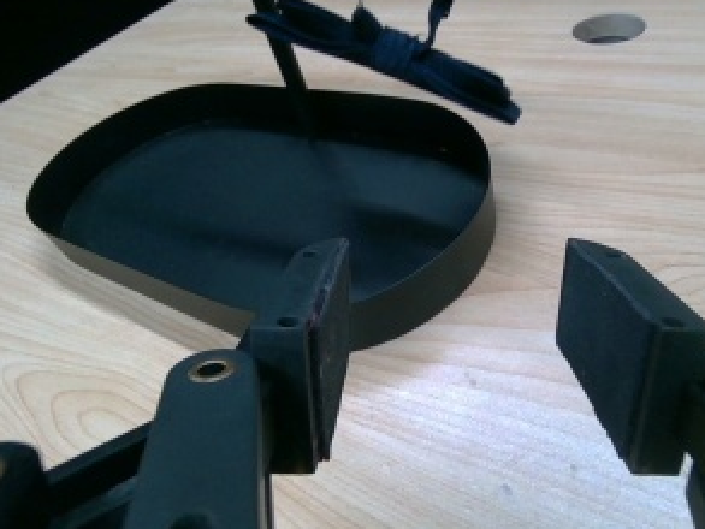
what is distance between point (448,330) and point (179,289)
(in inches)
Around 4.6 in, point to point.
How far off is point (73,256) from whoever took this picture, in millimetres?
303 mm, roughly.
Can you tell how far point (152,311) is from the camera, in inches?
Approximately 10.7 in.
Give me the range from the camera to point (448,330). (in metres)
0.212 m, roughly.
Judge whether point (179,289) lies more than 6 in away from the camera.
Yes.
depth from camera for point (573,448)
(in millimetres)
Looks like 165 mm.
